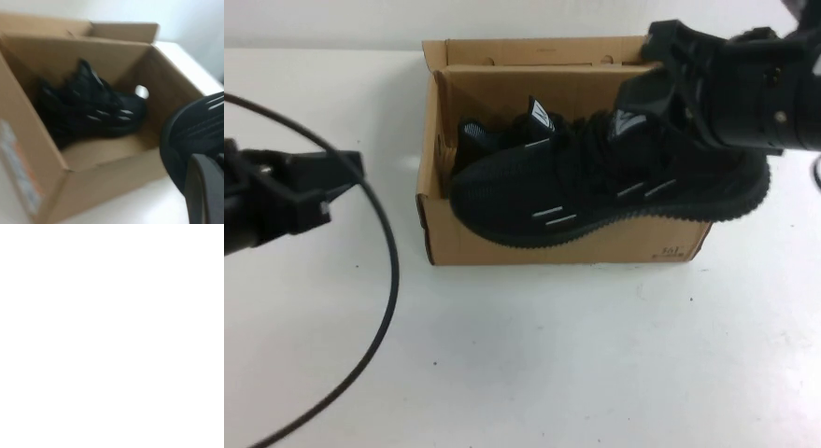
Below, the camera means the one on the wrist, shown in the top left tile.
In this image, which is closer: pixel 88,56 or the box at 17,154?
the box at 17,154

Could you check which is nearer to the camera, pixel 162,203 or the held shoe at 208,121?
the held shoe at 208,121

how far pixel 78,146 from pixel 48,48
around 6.3 in

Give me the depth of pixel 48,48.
around 16.6 in

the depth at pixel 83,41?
around 17.5 in

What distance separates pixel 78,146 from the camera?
around 17.8 in

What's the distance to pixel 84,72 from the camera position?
around 16.2 in

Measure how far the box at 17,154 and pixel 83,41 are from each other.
around 8.1 in

